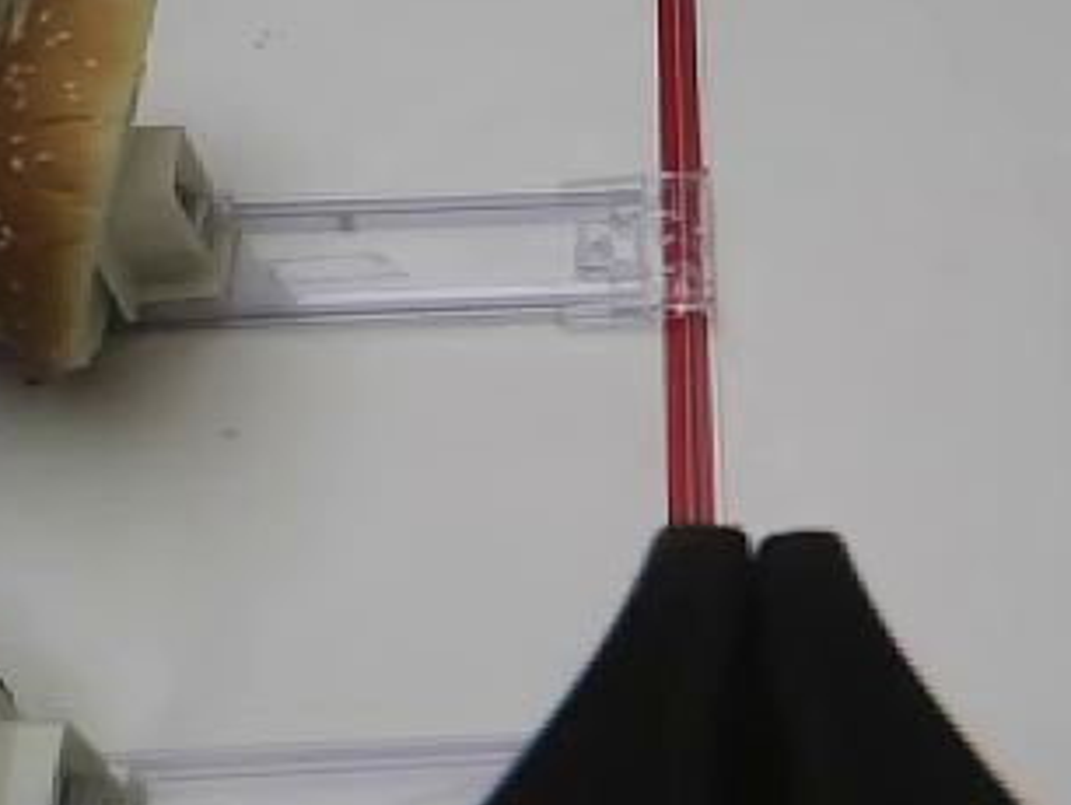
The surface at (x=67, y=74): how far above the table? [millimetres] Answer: 84 mm.
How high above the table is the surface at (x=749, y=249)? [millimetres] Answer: 0 mm.
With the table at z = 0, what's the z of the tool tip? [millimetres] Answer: 224 mm.
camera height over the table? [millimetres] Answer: 340 mm.
